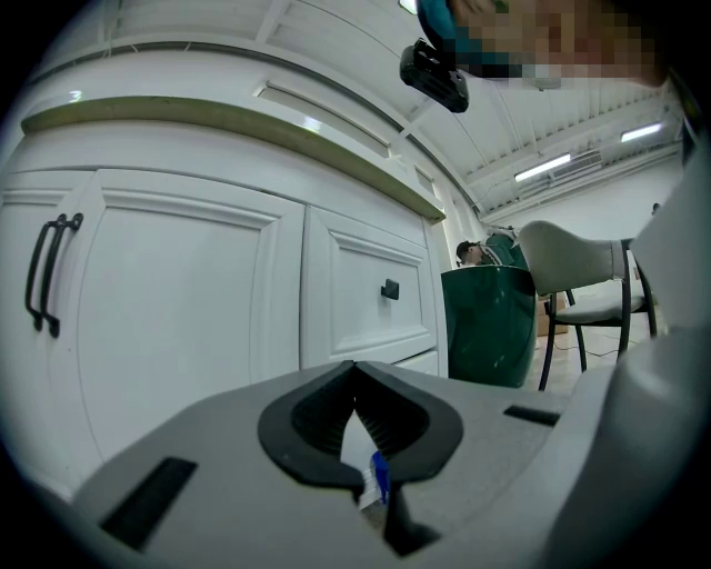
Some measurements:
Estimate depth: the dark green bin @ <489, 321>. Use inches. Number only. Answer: 26.1
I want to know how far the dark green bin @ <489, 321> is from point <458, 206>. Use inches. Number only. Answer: 122.8
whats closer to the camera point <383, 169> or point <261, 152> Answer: point <261, 152>
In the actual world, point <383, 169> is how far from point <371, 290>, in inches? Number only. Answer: 8.7
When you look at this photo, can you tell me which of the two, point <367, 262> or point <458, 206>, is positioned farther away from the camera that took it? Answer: point <458, 206>
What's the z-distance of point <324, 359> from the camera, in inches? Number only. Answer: 7.2
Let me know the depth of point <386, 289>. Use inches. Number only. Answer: 9.9
